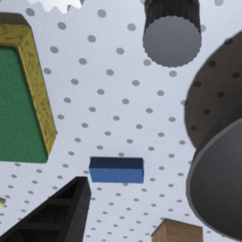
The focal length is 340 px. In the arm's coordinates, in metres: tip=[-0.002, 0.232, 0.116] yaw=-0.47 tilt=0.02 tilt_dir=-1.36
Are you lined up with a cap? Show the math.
Cap: pixel (172, 32)
Spot straight below the gripper: (178, 40)
Error right in the picture: about -0.004 m
Error up in the picture: about 0.005 m
Picture right, in the arm's axes = (cos(yaw), sin(yaw)) = (cos(-0.47), sin(-0.47)) = (0.892, -0.453)
Picture up, in the arm's axes = (-sin(yaw), cos(yaw)) = (0.453, 0.892)
Move = error right * picture right + error up * picture up = -0.004 * (0.892, -0.453) + 0.005 * (0.453, 0.892) = (-0.001, 0.006) m
Target = tip + move = (-0.002, 0.232) + (-0.001, 0.006) = (-0.003, 0.238) m
Distance to move = sqrt((-0.001)^2 + 0.006^2) = 0.006 m
Lined up (within 0.02 m)? 0.006 < 0.02, so yes
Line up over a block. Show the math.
Block: pixel (116, 170)
Spot straight below the gripper: (178, 40)
Error right in the picture: about -0.056 m
Error up in the picture: about -0.151 m
Picture right, in the arm's axes = (cos(yaw), sin(yaw)) = (cos(-0.47), sin(-0.47)) = (0.892, -0.453)
Picture up, in the arm's axes = (-sin(yaw), cos(yaw)) = (0.453, 0.892)
Move = error right * picture right + error up * picture up = -0.056 * (0.892, -0.453) + (-0.151) * (0.453, 0.892) = (-0.118, -0.109) m
Target = tip + move = (-0.002, 0.232) + (-0.118, -0.109) = (-0.120, 0.123) m
Distance to move = sqrt((-0.118)^2 + (-0.109)^2) = 0.161 m
Lined up to begin with (within 0.02 m)? 0.161 >= 0.02, so no
